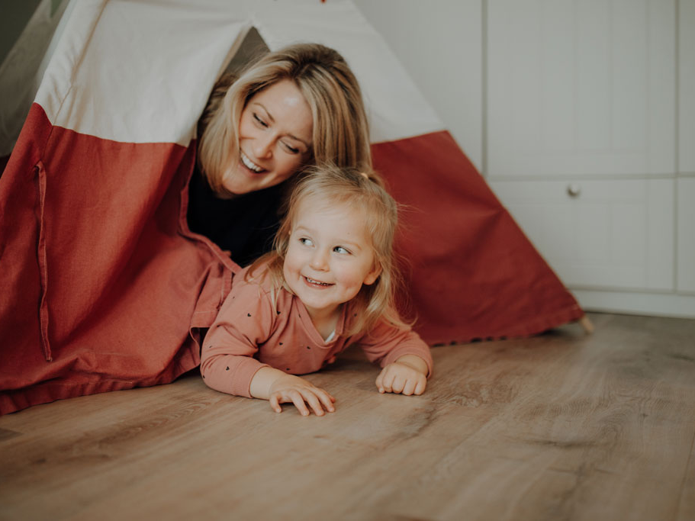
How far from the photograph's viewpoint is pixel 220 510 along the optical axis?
2.08ft

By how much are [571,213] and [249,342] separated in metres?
1.20

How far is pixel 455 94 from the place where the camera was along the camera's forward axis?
2036 millimetres

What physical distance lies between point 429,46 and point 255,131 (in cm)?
104

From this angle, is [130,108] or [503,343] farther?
[503,343]

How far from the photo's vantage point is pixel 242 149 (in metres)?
1.24

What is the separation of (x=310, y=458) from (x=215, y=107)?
77 cm

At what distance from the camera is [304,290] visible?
3.34 ft

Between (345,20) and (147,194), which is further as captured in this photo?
(345,20)

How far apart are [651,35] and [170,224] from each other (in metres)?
1.36

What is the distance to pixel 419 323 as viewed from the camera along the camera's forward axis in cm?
141

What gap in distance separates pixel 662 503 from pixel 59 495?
23.9 inches

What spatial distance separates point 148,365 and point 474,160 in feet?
4.26

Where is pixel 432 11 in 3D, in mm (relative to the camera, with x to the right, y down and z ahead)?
(264, -778, 2052)

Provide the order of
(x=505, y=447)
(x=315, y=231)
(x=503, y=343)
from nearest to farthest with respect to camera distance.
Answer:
(x=505, y=447) → (x=315, y=231) → (x=503, y=343)

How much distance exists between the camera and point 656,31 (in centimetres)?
174

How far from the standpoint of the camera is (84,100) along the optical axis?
105 cm

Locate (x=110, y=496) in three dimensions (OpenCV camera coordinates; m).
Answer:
(-0.24, 0.24, 0.66)

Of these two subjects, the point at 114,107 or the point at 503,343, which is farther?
the point at 503,343

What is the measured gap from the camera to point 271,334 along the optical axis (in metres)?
1.07

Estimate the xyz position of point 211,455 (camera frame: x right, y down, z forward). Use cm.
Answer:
(-16, 23, 77)

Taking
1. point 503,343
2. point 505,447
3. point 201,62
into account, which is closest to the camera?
point 505,447

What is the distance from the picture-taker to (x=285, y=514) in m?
0.63
